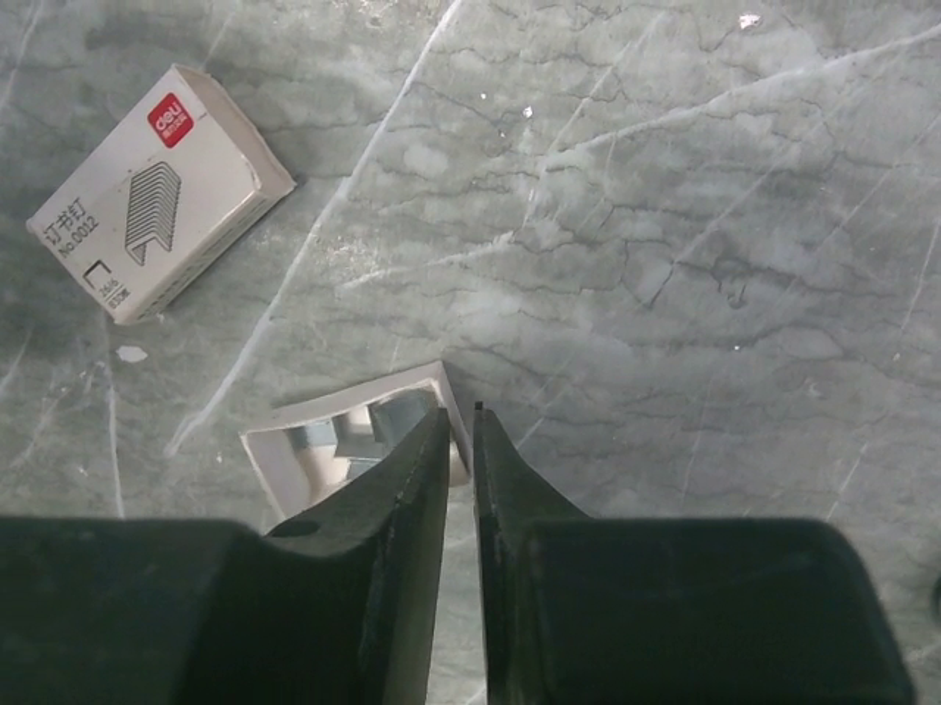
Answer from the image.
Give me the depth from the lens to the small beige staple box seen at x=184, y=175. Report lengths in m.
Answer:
Approx. 0.121 meters.
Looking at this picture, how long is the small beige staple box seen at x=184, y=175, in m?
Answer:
Approx. 0.053 meters.
